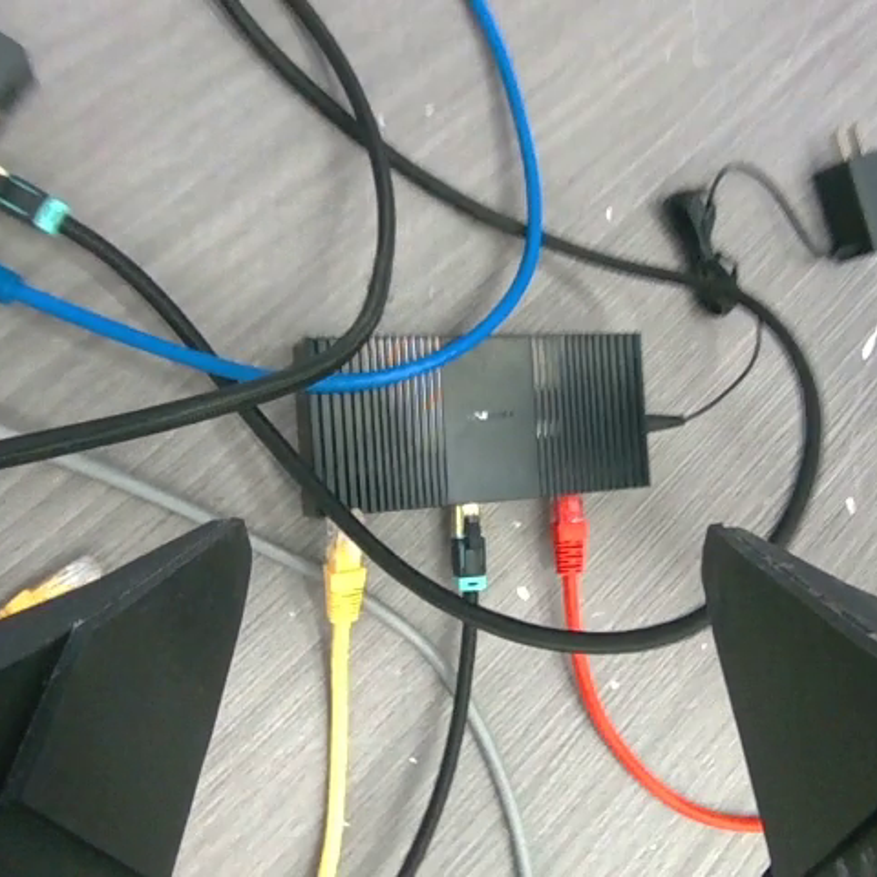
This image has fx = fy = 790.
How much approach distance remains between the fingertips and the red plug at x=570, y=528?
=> ~100 millimeters.
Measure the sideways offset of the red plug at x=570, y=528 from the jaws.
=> Right 38 millimeters.
